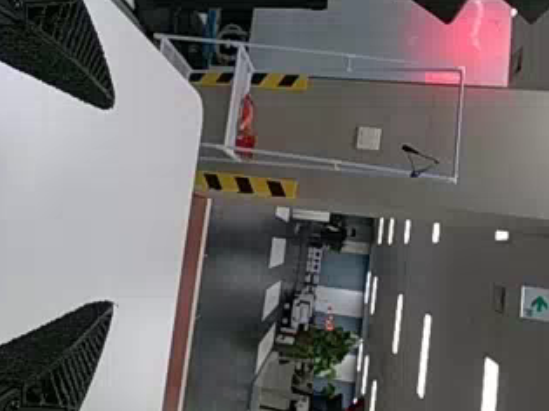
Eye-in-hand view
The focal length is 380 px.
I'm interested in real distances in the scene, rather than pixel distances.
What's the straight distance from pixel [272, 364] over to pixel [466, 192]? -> Roughly 276.6 in in a straight line.
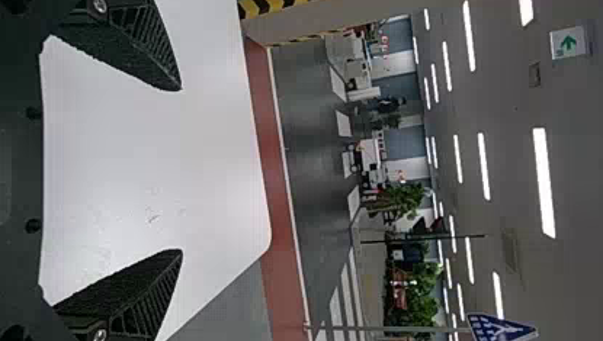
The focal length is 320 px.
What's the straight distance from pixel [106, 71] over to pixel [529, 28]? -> Roughly 174.1 in in a straight line.
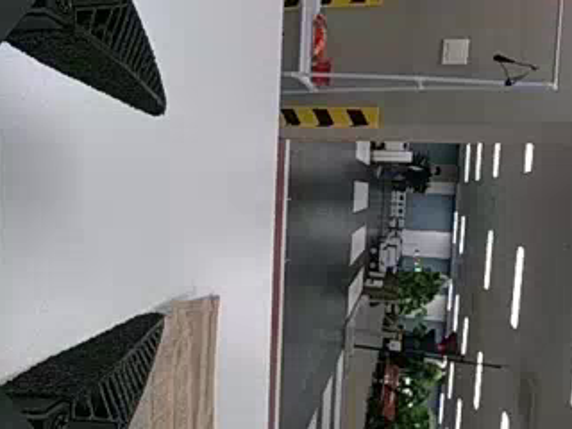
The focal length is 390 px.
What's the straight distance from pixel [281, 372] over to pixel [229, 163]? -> Roughly 129.4 in in a straight line.
